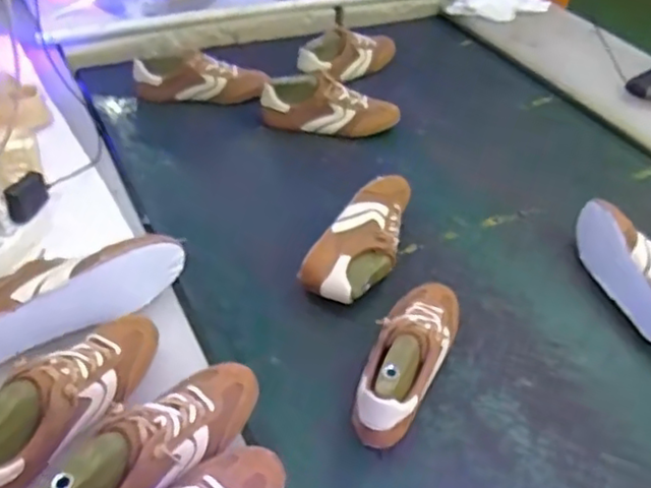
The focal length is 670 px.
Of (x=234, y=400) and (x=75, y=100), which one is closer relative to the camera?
(x=234, y=400)

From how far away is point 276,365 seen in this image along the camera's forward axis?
0.787 meters

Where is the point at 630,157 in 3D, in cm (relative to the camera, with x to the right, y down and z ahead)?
(54.2, -15.5, 118.8)

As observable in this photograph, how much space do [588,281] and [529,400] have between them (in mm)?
247

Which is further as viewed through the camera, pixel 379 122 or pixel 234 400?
pixel 379 122

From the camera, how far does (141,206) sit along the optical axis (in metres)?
0.963

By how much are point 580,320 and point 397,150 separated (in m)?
0.427

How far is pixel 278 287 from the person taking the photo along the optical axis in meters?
0.865

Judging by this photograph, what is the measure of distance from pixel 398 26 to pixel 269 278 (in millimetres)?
874

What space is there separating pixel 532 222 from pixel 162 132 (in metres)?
0.633

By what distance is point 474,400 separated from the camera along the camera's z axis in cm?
75.7

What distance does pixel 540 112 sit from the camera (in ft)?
4.270

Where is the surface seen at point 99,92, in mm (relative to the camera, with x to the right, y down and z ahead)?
(-427, -287, 1260)

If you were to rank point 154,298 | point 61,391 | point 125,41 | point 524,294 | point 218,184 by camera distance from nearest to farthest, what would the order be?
point 61,391 < point 154,298 < point 524,294 < point 218,184 < point 125,41

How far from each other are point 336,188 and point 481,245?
23.7 centimetres

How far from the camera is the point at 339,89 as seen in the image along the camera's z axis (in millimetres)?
1158

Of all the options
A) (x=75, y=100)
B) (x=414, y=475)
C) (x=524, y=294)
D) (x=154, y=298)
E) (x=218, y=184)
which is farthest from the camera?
(x=75, y=100)

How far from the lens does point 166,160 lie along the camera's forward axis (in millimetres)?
1069

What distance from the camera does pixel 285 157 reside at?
1.096 metres

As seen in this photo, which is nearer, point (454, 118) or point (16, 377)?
point (16, 377)

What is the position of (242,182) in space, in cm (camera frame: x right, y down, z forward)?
(-12.8, -9.5, 103.3)

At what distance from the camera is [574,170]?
3.738 ft

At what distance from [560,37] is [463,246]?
681 millimetres
